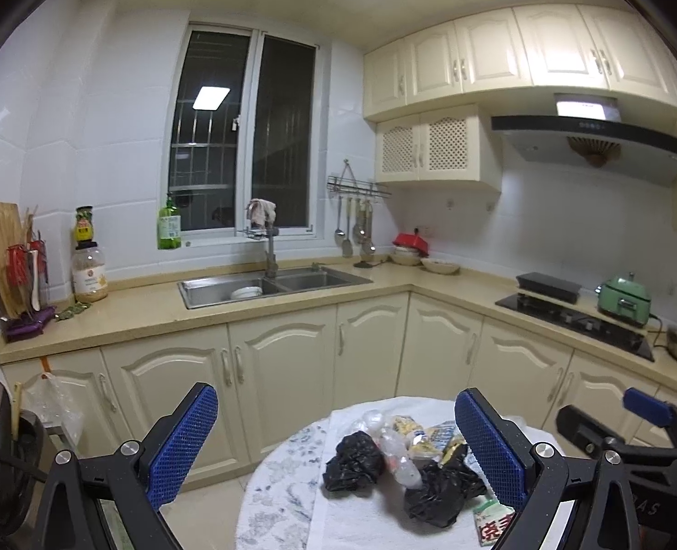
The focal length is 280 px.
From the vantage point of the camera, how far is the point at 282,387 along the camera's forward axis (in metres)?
1.037

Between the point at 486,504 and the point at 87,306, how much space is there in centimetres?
135.8

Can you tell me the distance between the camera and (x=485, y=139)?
1271 mm

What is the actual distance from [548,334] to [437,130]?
3.897ft

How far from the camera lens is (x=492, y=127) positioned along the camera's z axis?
3.322ft

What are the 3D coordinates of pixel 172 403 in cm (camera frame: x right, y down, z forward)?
(-56.1, 41.4, 79.5)

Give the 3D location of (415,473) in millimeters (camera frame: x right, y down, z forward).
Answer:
(95, 238, 288)

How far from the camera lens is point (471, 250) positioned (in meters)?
1.653

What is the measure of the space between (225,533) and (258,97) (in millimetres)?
2084

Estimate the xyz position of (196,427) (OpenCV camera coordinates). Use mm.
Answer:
(-52, 54, 87)

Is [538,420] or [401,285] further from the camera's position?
[401,285]

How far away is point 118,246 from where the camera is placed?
41.02 inches

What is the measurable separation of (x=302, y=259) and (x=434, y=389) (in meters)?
0.970

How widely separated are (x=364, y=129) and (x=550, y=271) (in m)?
1.401

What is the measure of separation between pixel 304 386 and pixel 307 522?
0.823m

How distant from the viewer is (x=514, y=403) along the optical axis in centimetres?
93.0

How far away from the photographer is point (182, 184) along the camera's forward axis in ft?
4.120

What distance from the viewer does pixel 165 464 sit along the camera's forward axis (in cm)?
6.2

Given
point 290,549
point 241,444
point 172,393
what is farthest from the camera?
point 241,444

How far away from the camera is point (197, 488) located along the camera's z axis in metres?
0.909

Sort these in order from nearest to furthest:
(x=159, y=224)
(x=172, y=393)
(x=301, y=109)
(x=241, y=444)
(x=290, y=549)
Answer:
(x=290, y=549) < (x=172, y=393) < (x=241, y=444) < (x=159, y=224) < (x=301, y=109)

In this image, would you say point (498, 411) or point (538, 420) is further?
point (498, 411)

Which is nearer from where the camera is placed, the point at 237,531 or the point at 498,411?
the point at 237,531
